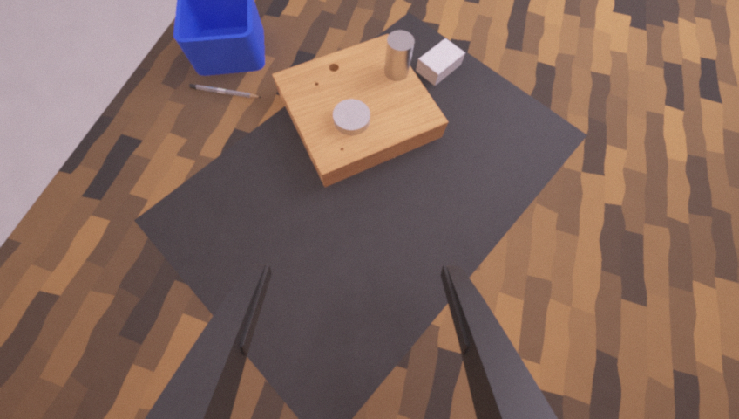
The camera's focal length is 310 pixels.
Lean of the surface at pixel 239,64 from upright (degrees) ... 0
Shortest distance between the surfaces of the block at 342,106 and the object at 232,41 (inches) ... 2.2
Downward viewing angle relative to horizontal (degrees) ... 70
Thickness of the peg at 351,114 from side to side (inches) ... 1.9
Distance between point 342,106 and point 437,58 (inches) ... 7.2
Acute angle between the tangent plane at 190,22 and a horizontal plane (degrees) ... 89
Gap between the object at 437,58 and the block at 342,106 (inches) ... 1.0
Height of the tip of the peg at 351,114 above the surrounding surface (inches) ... 0.5
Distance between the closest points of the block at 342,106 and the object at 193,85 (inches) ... 1.1
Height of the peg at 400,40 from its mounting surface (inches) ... 2.1
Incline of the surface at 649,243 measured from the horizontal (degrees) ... 0
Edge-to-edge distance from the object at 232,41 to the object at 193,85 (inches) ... 0.9
